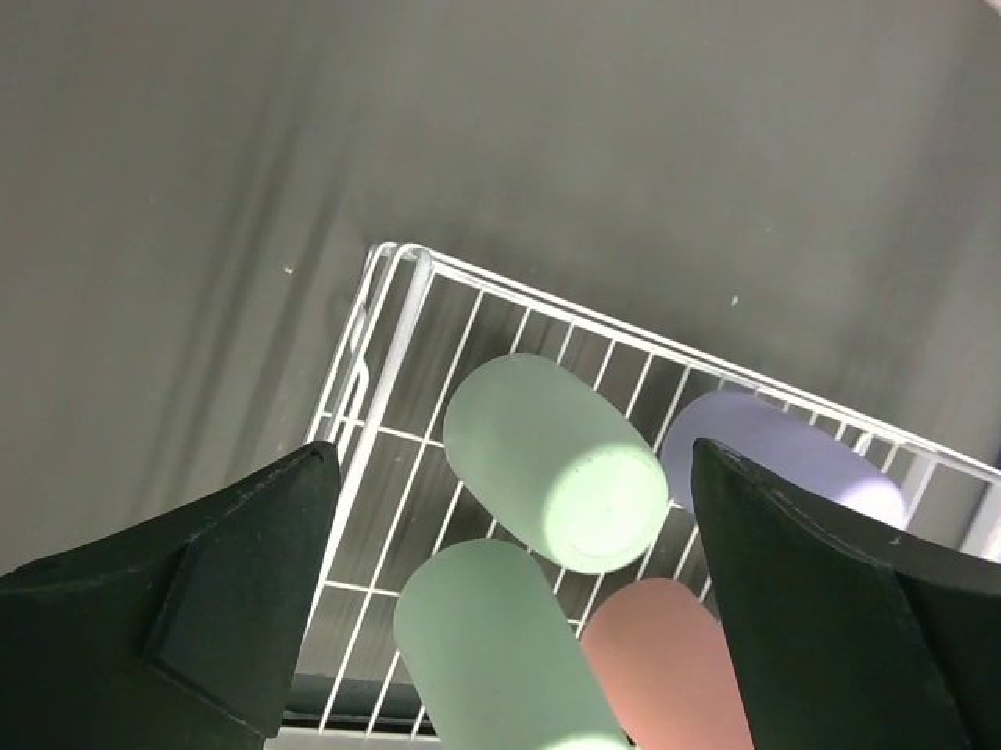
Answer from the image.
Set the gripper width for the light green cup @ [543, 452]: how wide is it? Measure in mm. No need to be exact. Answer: 65 mm
